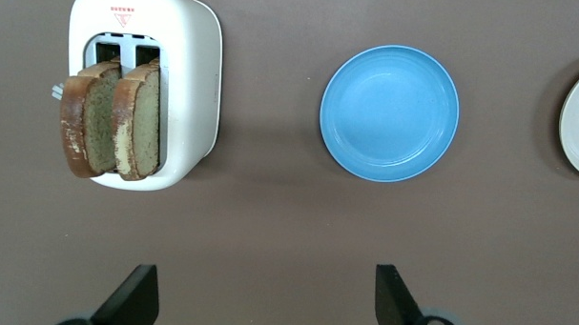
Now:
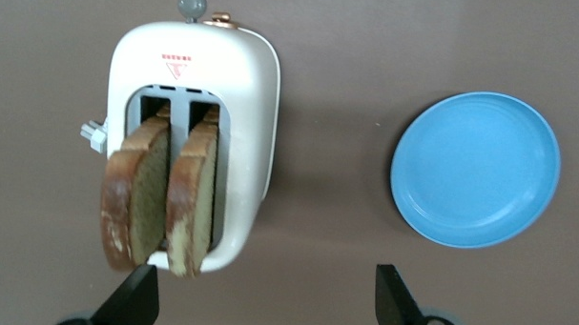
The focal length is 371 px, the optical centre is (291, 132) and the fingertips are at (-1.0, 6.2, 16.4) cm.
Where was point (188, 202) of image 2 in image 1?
[128, 110]
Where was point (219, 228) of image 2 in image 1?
[164, 151]
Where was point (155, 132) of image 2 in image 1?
[106, 68]
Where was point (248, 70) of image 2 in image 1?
[181, 18]
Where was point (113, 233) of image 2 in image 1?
[70, 137]
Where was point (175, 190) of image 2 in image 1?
[118, 102]
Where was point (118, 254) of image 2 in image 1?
[76, 157]
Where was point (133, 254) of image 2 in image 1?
[88, 158]
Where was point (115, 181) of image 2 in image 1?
[71, 97]
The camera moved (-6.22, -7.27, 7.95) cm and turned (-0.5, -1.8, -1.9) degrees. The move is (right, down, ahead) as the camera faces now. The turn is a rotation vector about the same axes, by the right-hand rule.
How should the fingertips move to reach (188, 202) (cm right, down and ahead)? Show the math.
In image 1: (128, 110)
Lens distortion: small
Corrected for the turn = (128, 110) rotated by (0.5, 1.8, 1.9) degrees = (142, 102)
Parallax in y = 102 - 202 = -100 px
Pixels from centre = 102 - 132 = -30 px
Depth = (focal length * move down - pixels from centre * move ahead) / parallax = (371 * (-7.27) - (-30) * 7.95) / (-100) = (-2697.17 - (-238.5)) / (-100) = -2458.67 / (-100) = 24.6 cm
Right of the camera = (x - centre x) * depth / focal length = (188 - 291) * 24.6 / 371 = -6.8 cm
Down from the camera = (y - centre y) * depth / focal length = (202 - 132) * 24.6 / 371 = 4.6 cm
From the fingertips = (right, down, depth) - fingertips = (-6.8, 4.6, 24.6) - (-1.0, 6.2, 16.4) = (-5.8, -1.6, 8.2) cm
Between the fingers? no
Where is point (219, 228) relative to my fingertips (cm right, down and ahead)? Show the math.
In image 1: (164, 151)
Lens distortion: small
Corrected for the turn = (164, 151) rotated by (0.5, 1.8, 1.9) degrees = (176, 144)
Parallax in y = 144 - 228 = -84 px
Pixels from centre = 144 - 132 = 12 px
Depth = (focal length * move down - pixels from centre * move ahead) / parallax = (371 * (-7.27) - 12 * 7.95) / (-84) = (-2697.17 - 95.4) / (-84) = -2792.57 / (-84) = 33.2 cm
Right of the camera = (x - centre x) * depth / focal length = (219 - 291) * 33.2 / 371 = -6.4 cm
Down from the camera = (y - centre y) * depth / focal length = (228 - 132) * 33.2 / 371 = 8.6 cm
From the fingertips = (right, down, depth) - fingertips = (-6.4, 8.6, 33.2) - (-1.0, 6.2, 16.4) = (-5.4, 2.4, 16.8) cm
Between the fingers? no
